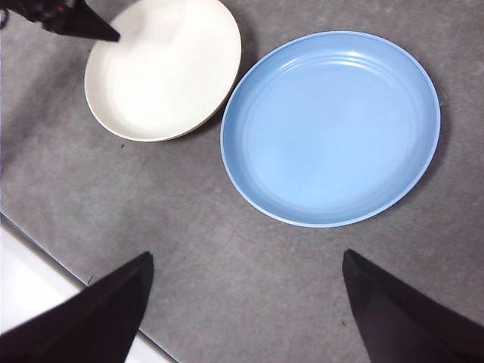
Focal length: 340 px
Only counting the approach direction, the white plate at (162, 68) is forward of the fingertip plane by 34.4 centimeters.
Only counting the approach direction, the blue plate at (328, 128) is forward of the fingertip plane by 22.9 centimeters.
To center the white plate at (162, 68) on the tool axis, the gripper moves 10.6 centimeters left and 4.8 centimeters up.
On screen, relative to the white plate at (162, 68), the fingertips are lower.
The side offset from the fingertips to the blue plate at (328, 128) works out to 7.9 centimeters right.
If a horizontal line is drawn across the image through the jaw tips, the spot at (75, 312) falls below it.
